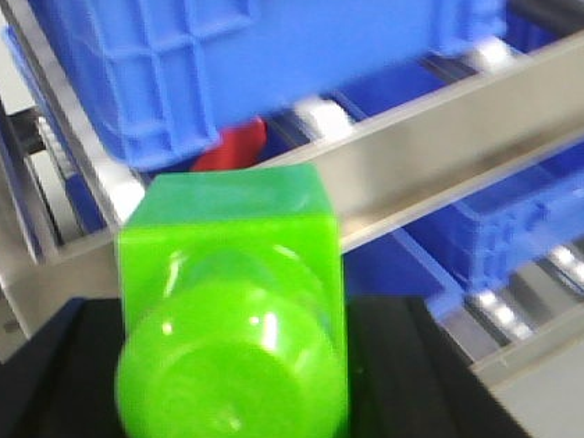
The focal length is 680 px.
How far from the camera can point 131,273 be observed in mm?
101

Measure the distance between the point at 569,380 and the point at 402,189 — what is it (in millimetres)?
833

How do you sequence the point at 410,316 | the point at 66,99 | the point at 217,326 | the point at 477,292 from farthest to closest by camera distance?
1. the point at 477,292
2. the point at 66,99
3. the point at 410,316
4. the point at 217,326

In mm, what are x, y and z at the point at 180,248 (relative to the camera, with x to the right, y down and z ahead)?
(-16, 4, 100)

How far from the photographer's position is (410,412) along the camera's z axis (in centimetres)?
8.6

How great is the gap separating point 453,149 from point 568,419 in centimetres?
80.1

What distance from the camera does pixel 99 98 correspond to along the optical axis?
445 mm

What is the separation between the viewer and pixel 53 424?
0.089 meters

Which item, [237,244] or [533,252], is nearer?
[237,244]

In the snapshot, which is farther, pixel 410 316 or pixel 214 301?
pixel 410 316

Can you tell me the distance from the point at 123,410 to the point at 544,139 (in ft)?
1.753

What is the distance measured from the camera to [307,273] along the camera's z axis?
102 mm

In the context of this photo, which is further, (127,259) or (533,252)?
(533,252)

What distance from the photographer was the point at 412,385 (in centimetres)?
9.2

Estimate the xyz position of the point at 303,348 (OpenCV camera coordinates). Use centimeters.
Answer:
(0.1, 1.6, 8.8)

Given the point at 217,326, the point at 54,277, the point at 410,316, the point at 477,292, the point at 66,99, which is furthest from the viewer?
the point at 477,292

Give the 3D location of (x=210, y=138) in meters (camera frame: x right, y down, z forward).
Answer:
(-0.057, -0.057, 0.477)

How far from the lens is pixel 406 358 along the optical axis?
0.097 m

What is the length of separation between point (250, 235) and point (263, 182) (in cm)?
2.0

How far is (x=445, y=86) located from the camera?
52.7 centimetres

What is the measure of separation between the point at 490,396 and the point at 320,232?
32 mm

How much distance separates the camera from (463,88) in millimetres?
504

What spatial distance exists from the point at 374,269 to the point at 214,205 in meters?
0.959
